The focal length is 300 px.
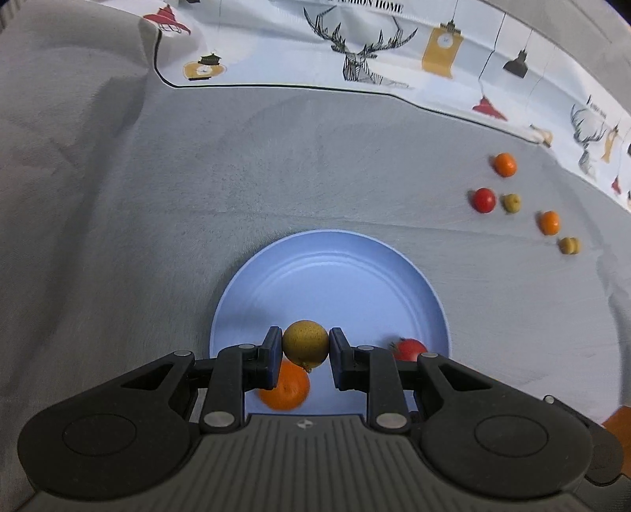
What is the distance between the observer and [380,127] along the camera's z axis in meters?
0.335

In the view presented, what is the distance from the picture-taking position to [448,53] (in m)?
0.369

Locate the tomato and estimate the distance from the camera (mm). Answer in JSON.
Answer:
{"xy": [408, 349], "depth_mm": 219}

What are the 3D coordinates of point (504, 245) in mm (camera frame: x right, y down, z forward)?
(247, -24, 306)

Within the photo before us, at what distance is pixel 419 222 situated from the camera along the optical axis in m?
0.295

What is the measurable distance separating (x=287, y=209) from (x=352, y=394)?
0.174m

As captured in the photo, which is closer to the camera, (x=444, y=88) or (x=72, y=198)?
(x=72, y=198)

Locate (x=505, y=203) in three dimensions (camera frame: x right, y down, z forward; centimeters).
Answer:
(27.1, -8.4, 32.7)

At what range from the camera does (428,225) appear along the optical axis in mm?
295

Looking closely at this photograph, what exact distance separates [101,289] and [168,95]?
0.258m

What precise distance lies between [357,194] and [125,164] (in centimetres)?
25.0

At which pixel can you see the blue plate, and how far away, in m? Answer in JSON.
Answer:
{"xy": [327, 276], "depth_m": 0.245}

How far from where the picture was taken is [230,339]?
0.207 meters

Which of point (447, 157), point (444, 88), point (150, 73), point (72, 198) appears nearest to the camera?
point (72, 198)

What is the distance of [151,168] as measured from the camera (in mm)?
261

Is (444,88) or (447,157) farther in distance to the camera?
(444,88)

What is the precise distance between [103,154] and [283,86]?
244 mm

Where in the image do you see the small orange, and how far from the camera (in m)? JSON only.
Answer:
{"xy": [286, 388], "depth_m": 0.188}

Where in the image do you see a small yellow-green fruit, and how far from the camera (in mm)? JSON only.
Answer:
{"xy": [305, 344], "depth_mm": 136}

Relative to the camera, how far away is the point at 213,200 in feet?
0.861

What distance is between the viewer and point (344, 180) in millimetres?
298
